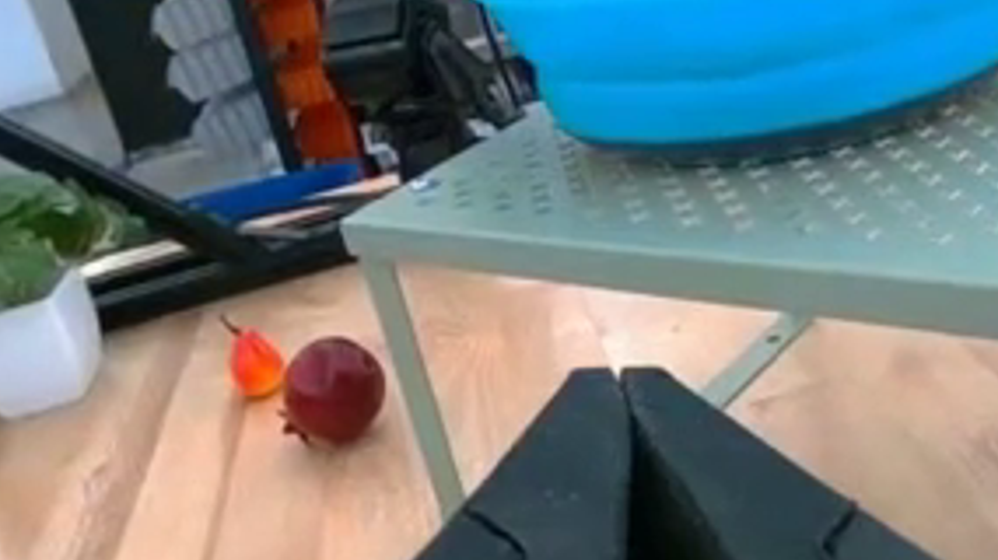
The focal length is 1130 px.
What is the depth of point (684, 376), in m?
0.52
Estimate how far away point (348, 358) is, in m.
0.53
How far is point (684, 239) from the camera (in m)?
0.27
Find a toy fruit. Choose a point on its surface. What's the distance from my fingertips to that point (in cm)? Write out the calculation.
Where the fingertips would meet: at (612, 413), depth ≈ 10.9 cm
Toy fruit: at (337, 383), depth ≈ 52.4 cm
Ahead = object depth − fingertip depth = 52.4 − 10.9 = 41.5 cm
Right of the fingertips ≈ -8.7 cm
Down from the fingertips ≈ 5.7 cm
Total distance = √(ahead² + right² + down²) = √(41.5² + (-8.7)² + 5.7²) = 42.8 cm
